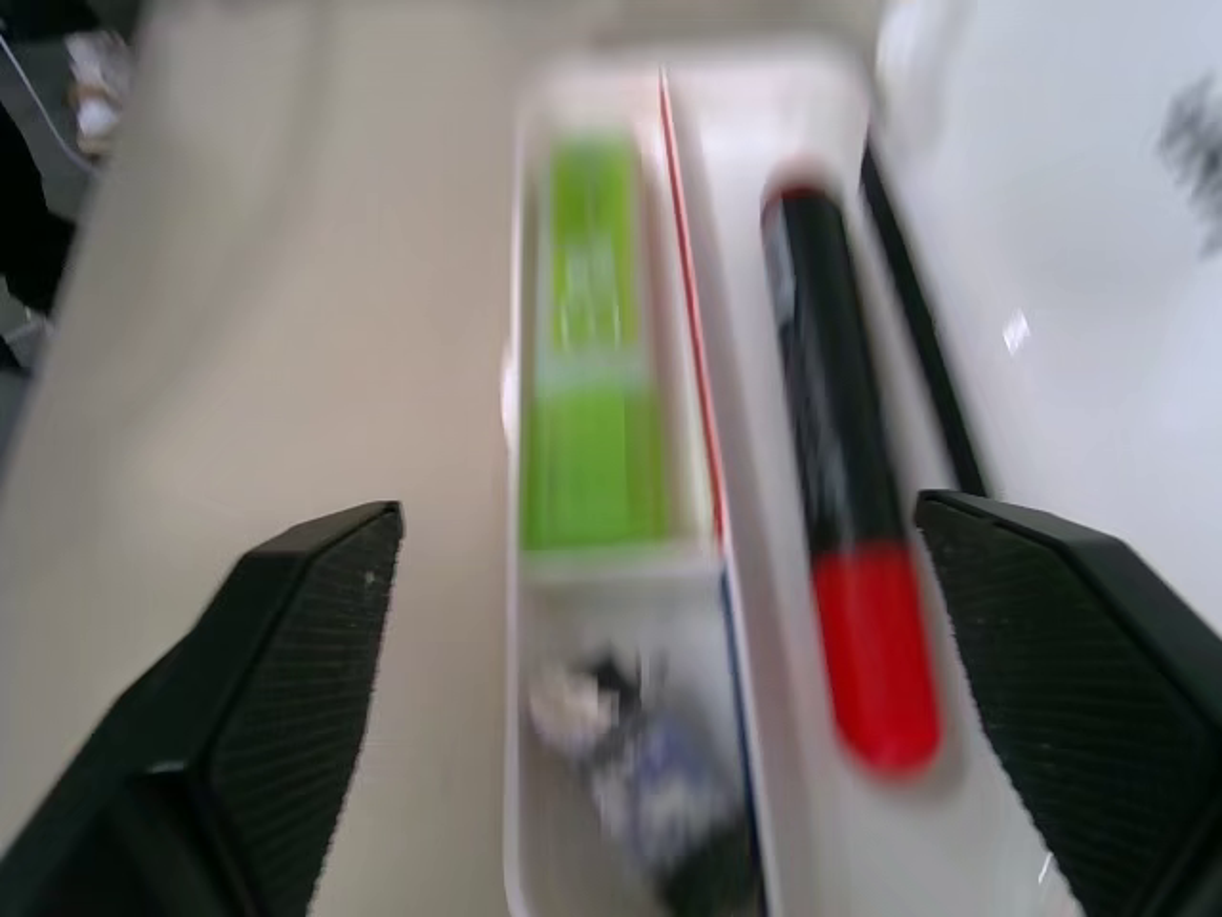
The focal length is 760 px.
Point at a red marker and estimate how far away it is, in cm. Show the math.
Position in the image: (863, 574)
Endpoints: (803, 487), (890, 472)
Size in pixels = sqrt((890 - 803)^2 + (487 - 472)^2) = 88 px
Physical size: about 1.6 cm
Distance = focal length * physical size / size in pixels = 760 * 1.6 / 88 = 13.8 cm
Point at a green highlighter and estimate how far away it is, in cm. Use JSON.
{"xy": [596, 491], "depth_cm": 14.6}
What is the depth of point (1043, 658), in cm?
7.4
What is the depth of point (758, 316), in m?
0.180
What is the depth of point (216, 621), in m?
0.066
